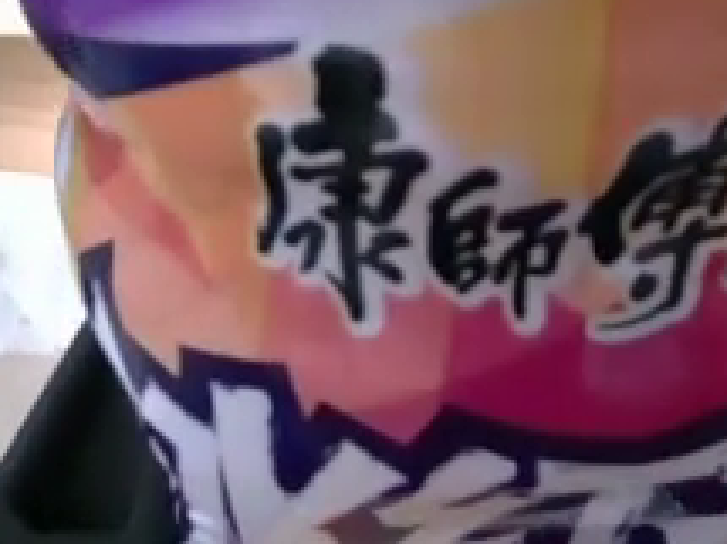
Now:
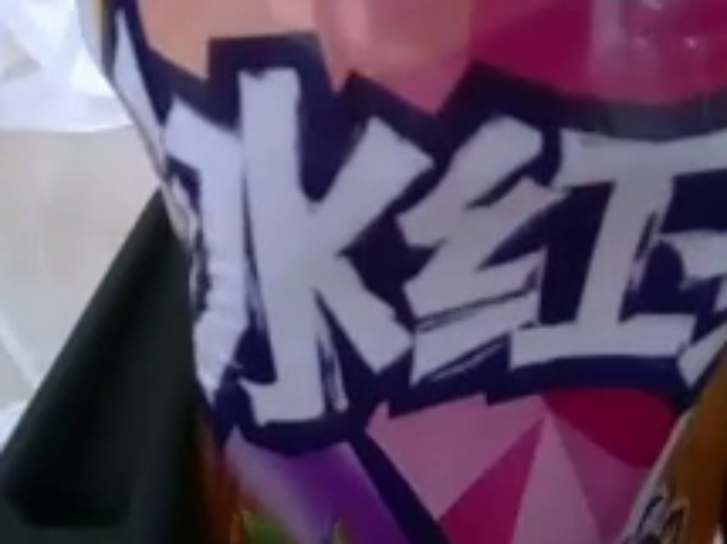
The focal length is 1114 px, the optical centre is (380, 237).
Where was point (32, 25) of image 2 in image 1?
[29, 296]
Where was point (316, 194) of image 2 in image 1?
moved
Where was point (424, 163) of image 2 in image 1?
moved
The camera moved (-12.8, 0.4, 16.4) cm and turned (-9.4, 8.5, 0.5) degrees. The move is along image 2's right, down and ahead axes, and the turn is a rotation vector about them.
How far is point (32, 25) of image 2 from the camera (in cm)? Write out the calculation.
Match in image 1: (29, 296)
Lens distortion: small
Corrected for the turn = (29, 296) rotated by (9.4, -8.5, -0.5) degrees = (-166, 114)
Shift in x = -166 - 32 = -198 px
Pixels from centre = -166 - 380 = -546 px
Depth = (focal length * move right - pixels from centre * move ahead) / shift = (1114 * (-12.8) - (-546) * 16.4) / (-198) = (-14259.2 - (-8954.4)) / (-198) = -5304.8 / (-198) = 26.8 cm
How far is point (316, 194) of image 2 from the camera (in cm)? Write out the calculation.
Match in image 1: it moved, so can't triangulate
Depth by eye ≈ 5.9 cm
